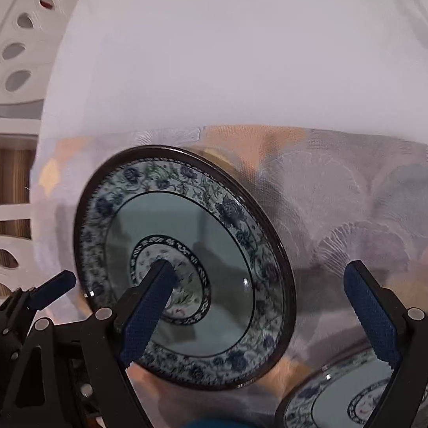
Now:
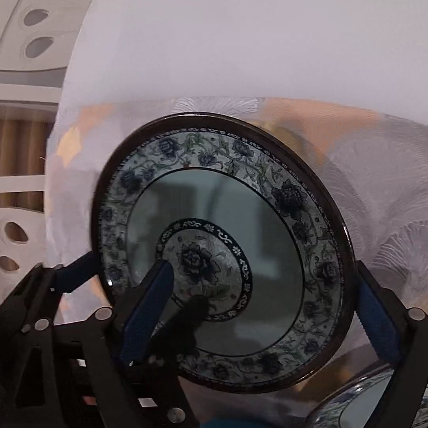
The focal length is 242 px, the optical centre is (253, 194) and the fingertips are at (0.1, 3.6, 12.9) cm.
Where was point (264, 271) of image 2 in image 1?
[218, 276]
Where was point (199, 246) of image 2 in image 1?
[163, 258]
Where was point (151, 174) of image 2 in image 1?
[120, 199]
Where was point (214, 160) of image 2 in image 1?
[168, 184]
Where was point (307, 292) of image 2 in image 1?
[257, 292]
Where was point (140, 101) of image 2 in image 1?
[107, 134]
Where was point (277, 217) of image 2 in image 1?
[222, 228]
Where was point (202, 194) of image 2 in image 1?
[161, 213]
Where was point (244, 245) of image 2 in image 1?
[199, 254]
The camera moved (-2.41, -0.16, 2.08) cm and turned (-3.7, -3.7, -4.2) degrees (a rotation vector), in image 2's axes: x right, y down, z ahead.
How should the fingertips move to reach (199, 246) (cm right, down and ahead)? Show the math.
In image 1: (163, 258)
Lens distortion: too large to triangulate
Estimated depth ≈ 13.2 cm
Right of the camera ≈ -3.1 cm
Down from the camera ≈ 2.9 cm
Offset = (right, down, depth) - fingertips = (-3.1, 2.9, 13.2) - (0.1, 3.6, 12.9) = (-3.2, -0.7, 0.3) cm
Between the fingers? maybe
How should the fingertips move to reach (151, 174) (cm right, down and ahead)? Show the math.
In image 1: (120, 199)
Lens distortion: too large to triangulate
Estimated depth ≈ 13.5 cm
Right of the camera ≈ -6.1 cm
Down from the camera ≈ -1.2 cm
Offset = (right, down, depth) - fingertips = (-6.1, -1.2, 13.5) - (0.1, 3.6, 12.9) = (-6.2, -4.8, 0.6) cm
Between the fingers? no
